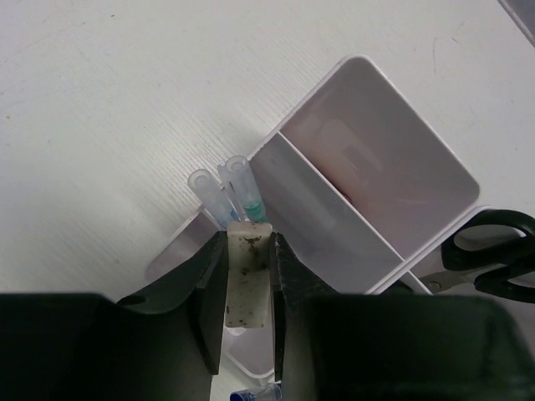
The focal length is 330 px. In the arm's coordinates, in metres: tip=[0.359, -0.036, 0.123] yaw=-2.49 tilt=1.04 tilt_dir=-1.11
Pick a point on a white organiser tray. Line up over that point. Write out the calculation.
White organiser tray: at (364, 191)
Where the gripper would land: (249, 240)
Gap right in the image ≈ 0.104 m
Gap up in the image ≈ 0.037 m
Image right, in the arm's axes = (cos(yaw), sin(yaw)) = (cos(-2.49), sin(-2.49)) = (-0.795, -0.606)
Image up, in the arm's axes = (-sin(yaw), cos(yaw)) = (0.606, -0.795)
Move = gap right × image right + gap up × image up = 0.104 × (-0.795, -0.606) + 0.037 × (0.606, -0.795) = (-0.060, -0.092) m
Goal = tip + move = (0.359, -0.036) + (-0.060, -0.092) = (0.299, -0.128) m
Distance to move = √((-0.060)² + (-0.092)²) = 0.110 m
Lined up before moving (within 0.02 m)? 0.110 ≥ 0.02, so no
